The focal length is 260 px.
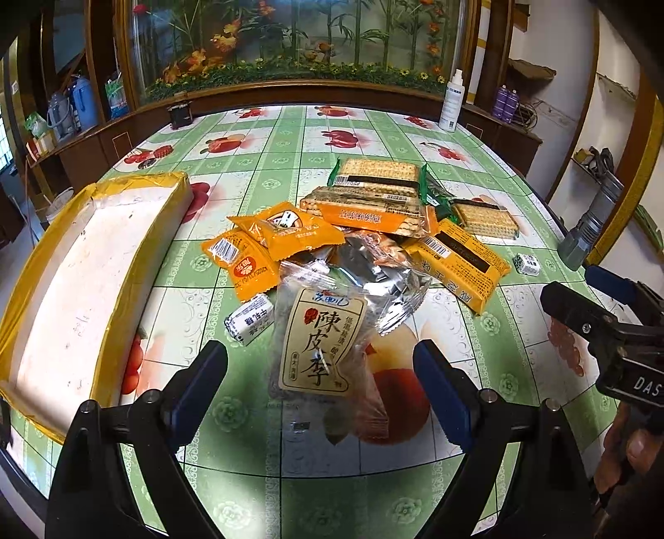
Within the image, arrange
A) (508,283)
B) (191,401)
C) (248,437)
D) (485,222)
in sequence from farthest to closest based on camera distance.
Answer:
(485,222), (508,283), (248,437), (191,401)

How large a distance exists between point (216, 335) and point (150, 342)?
2.26 inches

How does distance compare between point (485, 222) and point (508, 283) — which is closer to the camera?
point (508, 283)

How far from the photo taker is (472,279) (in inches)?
7.27

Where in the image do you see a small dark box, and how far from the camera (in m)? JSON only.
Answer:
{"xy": [181, 116], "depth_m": 0.470}

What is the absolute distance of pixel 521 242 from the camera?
0.251 meters

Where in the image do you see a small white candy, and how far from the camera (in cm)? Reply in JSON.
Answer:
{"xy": [249, 319], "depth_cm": 15.5}

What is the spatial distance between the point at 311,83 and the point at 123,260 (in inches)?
46.27

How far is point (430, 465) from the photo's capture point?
11.3 cm

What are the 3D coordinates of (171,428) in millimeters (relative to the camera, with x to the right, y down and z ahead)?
(-46, 49, 59)

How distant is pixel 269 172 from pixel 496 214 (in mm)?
294

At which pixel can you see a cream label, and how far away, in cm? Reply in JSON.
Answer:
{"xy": [320, 344], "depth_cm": 12.6}

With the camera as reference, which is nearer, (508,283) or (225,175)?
(508,283)

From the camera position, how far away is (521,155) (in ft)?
3.450

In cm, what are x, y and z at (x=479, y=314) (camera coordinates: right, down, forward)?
(13.0, 3.5, 17.7)

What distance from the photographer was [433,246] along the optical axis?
0.686 feet

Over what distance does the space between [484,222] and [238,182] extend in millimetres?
299

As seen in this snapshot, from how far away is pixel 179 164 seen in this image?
1.122ft

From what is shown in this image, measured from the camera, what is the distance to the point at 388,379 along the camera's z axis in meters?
0.153

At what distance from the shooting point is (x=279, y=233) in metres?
0.180
